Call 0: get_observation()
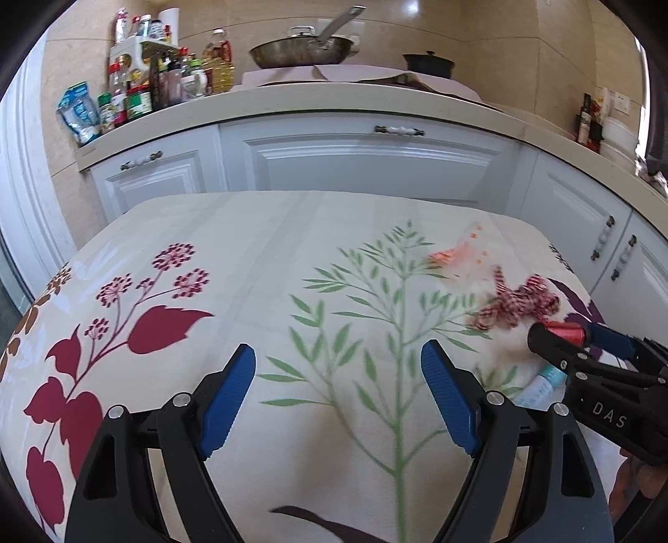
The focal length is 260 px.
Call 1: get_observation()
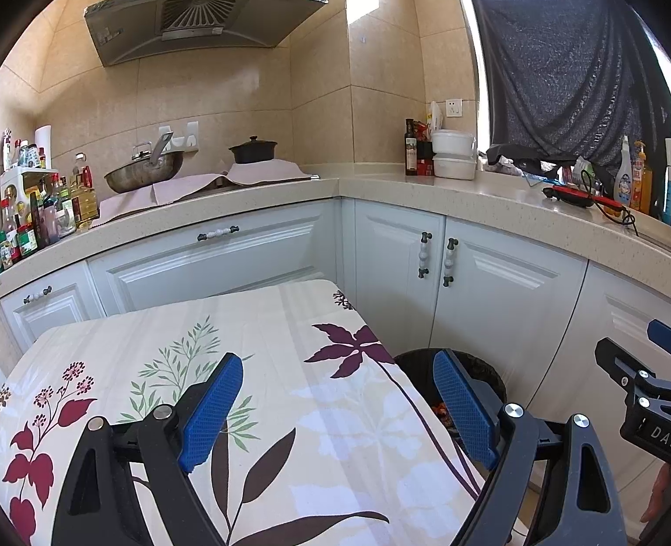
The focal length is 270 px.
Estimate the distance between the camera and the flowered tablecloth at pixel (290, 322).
16.2 in

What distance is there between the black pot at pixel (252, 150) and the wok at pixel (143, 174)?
16.6 in

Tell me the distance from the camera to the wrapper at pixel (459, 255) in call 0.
10.2 in

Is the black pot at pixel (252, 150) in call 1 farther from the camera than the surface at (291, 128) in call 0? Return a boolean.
true

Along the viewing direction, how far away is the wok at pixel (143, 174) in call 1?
25.8 in

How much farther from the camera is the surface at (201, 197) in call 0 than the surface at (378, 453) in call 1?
7.3 in

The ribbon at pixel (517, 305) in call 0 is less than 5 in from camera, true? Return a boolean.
false

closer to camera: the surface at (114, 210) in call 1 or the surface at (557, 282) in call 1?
the surface at (557, 282) in call 1

